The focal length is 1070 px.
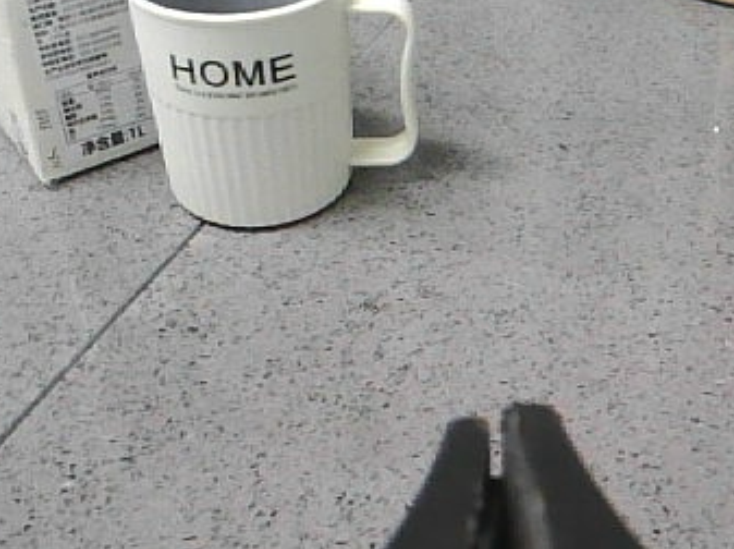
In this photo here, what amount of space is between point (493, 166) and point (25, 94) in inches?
7.59

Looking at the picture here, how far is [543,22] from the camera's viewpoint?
1.864ft

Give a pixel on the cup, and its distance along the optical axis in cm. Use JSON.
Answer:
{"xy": [255, 72], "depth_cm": 39.0}

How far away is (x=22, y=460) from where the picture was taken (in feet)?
1.16

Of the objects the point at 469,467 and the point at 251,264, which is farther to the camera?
the point at 251,264

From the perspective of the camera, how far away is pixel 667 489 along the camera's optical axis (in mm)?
329

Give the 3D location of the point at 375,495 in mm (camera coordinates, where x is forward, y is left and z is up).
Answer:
(335, -3, -67)

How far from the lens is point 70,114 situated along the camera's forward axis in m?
0.45

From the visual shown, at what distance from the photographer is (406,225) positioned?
43.7 centimetres

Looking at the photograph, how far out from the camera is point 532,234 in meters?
0.43

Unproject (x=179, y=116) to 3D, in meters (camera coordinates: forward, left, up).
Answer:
(0.410, 0.070, 0.060)

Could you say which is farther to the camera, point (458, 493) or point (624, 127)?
point (624, 127)

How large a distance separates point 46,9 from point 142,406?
0.530 feet

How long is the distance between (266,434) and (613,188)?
7.39 inches

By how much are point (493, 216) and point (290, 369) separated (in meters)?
0.11

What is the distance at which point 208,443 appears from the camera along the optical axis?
1.167ft

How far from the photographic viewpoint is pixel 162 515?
33.5 cm
